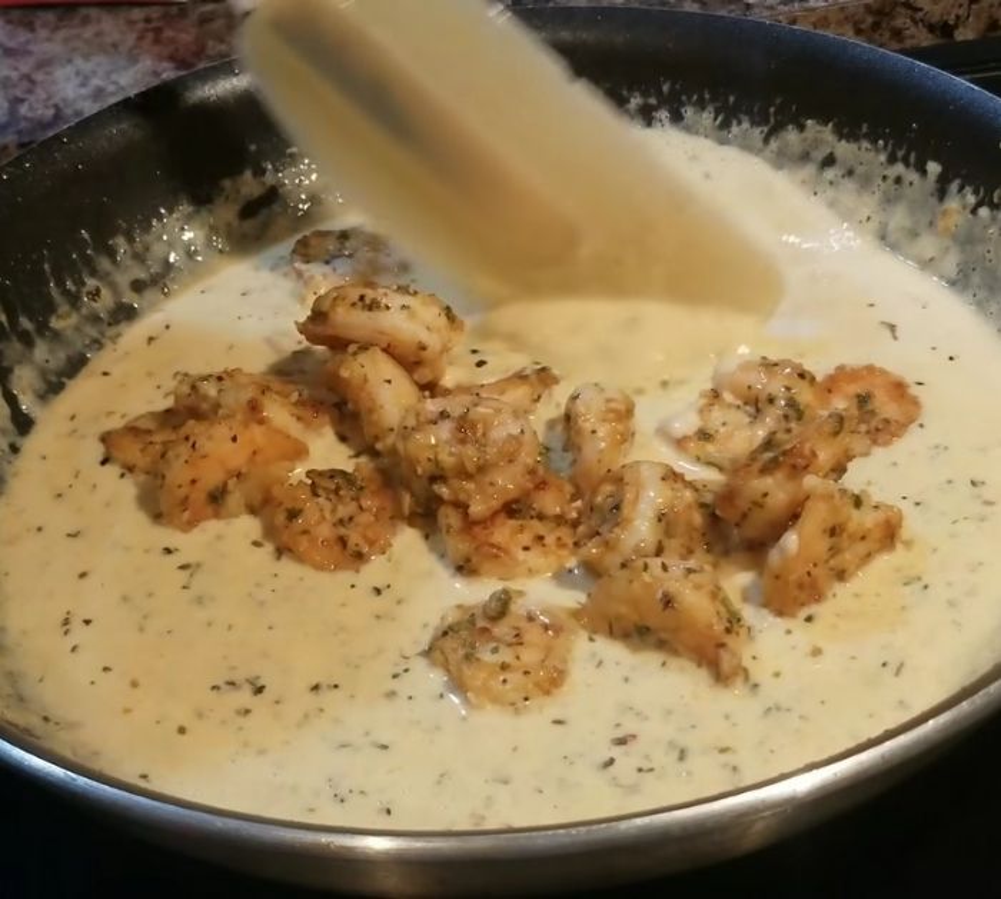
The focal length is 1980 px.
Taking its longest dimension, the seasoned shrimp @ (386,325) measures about five centimetres.
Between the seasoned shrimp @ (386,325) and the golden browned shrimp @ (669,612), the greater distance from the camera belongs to the seasoned shrimp.
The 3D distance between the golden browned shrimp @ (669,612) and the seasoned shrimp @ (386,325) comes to fifteen centimetres.
